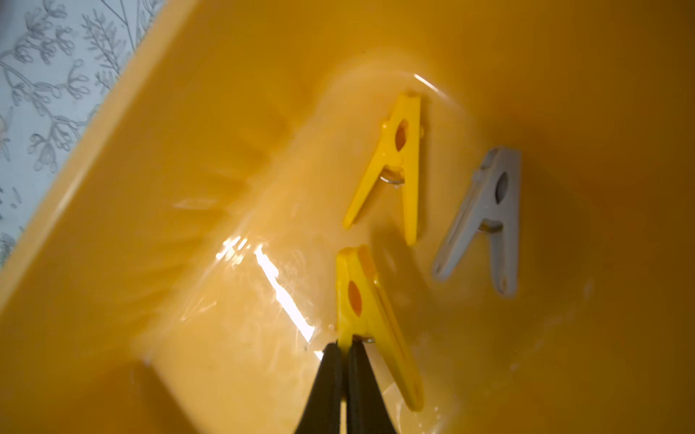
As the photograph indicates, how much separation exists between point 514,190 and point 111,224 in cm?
13.7

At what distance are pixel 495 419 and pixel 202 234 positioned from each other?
150 mm

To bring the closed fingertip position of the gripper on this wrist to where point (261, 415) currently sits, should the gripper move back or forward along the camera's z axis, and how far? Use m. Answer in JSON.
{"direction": "forward", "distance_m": 0.028}

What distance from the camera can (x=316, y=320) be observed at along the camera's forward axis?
0.117 m

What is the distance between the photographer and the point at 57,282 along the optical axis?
0.223 feet

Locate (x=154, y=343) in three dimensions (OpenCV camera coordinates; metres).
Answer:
(-0.099, 0.061, 0.127)

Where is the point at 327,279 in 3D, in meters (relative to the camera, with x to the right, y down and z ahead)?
(-0.008, 0.027, 0.115)

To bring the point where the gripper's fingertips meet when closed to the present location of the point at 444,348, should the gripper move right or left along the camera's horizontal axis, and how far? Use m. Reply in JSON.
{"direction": "right", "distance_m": 0.045}

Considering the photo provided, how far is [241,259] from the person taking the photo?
119 millimetres

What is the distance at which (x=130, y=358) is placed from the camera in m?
0.123

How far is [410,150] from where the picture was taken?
0.331 feet

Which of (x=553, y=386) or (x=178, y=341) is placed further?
(x=178, y=341)

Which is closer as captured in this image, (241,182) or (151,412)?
(241,182)

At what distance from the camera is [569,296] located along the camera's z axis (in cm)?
10.3

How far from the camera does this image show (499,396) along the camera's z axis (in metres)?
0.108

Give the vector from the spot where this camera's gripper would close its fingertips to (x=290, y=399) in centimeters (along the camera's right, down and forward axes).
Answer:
(-2.7, 3.4, 2.6)

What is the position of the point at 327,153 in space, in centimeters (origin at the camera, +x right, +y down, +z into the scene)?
(-0.8, -2.7, 11.1)

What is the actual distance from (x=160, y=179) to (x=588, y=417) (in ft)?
0.536

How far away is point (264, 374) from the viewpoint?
12.2 centimetres

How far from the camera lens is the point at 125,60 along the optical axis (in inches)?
4.89

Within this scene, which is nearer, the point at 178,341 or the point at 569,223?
the point at 569,223

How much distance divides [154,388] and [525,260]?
0.627 ft

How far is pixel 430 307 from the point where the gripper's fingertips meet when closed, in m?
0.044

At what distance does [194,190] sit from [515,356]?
14.8 cm

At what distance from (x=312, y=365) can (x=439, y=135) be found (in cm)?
11.6
